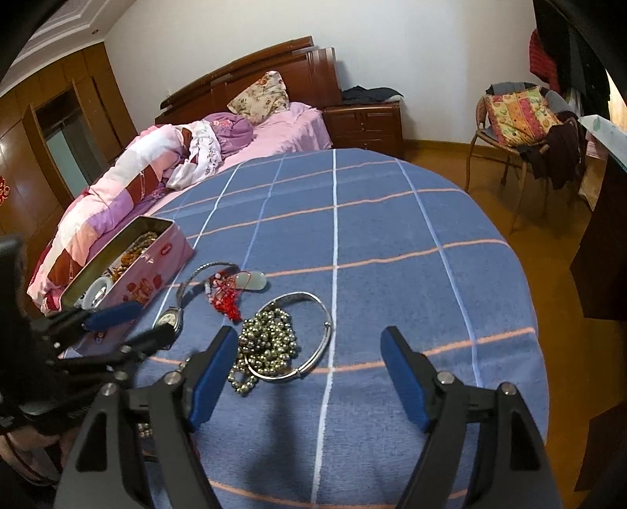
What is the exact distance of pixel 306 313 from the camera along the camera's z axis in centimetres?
17.8

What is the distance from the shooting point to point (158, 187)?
0.925 meters

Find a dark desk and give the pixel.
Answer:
(604, 234)

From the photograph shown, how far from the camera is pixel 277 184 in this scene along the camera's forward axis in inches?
13.05

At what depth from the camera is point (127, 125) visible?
2067mm

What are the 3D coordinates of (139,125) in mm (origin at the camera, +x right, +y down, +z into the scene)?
(-2187, -1875, 2172)

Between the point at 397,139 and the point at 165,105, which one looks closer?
the point at 397,139

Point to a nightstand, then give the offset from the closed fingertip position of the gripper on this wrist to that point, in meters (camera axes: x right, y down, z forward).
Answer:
(364, 121), offset (0.383, -0.998, 1.205)

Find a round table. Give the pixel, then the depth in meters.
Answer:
(392, 234), 0.207 meters

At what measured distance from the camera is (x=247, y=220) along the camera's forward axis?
0.947 ft

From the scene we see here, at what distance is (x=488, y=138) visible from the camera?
776 millimetres

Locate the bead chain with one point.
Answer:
(266, 345)

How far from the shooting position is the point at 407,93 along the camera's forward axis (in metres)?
1.359

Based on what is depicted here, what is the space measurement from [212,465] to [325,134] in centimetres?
166.2

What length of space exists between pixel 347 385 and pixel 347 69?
80.31 inches

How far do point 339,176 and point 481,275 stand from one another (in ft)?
0.718

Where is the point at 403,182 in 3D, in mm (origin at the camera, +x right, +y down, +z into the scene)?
(115, -101, 253)

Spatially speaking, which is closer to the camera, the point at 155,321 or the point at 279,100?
the point at 155,321

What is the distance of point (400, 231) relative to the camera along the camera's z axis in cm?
20.6

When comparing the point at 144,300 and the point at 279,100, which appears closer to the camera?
the point at 144,300

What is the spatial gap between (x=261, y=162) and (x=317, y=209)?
21.2 centimetres
